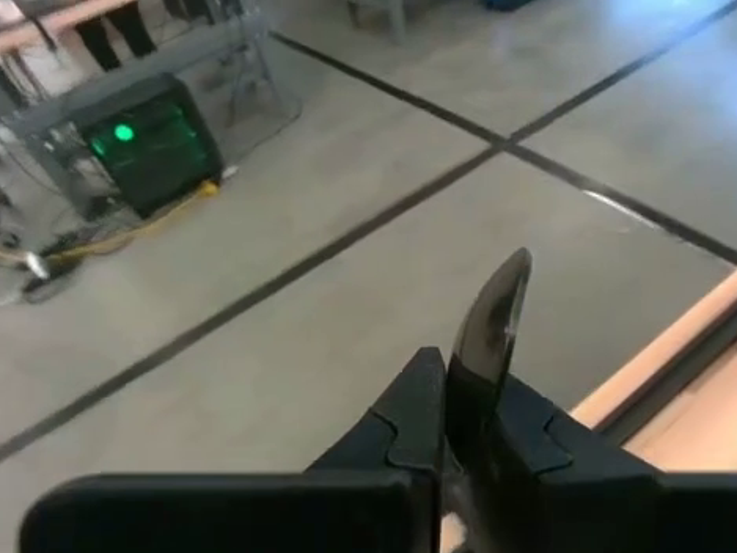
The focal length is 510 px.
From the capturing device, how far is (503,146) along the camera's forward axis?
2.220 m

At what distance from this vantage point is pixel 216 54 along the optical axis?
258.7 centimetres

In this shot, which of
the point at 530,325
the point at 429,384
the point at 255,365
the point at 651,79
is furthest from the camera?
the point at 651,79

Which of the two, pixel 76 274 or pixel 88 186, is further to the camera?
pixel 88 186

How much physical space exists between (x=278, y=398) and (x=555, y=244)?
105.9cm

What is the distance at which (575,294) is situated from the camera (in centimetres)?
156.0

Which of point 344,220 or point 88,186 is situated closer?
point 344,220

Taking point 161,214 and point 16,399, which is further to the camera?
point 161,214

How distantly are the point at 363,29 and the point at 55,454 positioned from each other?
10.524 feet

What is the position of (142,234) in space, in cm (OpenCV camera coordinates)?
(-106.9, -19.8, 249.8)

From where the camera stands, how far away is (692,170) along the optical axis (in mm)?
1815

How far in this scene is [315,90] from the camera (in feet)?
10.273

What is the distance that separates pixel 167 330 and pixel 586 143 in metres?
1.846

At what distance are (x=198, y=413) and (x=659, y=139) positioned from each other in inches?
79.46

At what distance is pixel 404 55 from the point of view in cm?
315.7

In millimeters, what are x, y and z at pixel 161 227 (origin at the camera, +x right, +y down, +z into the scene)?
(-982, -236, 2501)

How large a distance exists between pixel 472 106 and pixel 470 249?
105.3cm

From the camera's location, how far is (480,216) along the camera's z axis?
1939mm

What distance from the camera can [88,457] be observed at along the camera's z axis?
5.395 feet

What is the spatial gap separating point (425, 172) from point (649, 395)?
1.932m

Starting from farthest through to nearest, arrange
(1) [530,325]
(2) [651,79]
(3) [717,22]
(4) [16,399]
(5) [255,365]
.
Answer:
(3) [717,22]
(2) [651,79]
(4) [16,399]
(5) [255,365]
(1) [530,325]

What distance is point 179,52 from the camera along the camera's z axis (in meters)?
2.484

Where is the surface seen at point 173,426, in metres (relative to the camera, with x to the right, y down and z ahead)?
(-0.607, 0.471, 1.632)
